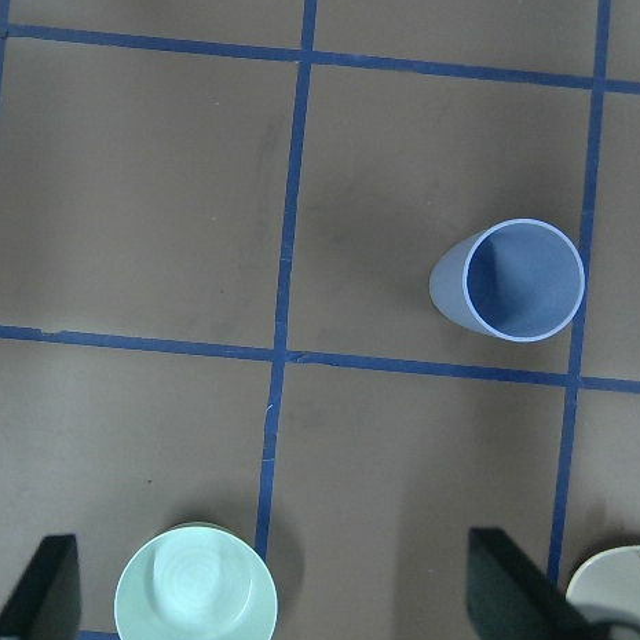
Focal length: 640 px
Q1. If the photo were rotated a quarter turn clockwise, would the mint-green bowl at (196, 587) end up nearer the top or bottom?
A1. Top

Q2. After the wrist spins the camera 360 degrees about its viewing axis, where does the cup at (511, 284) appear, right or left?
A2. Right

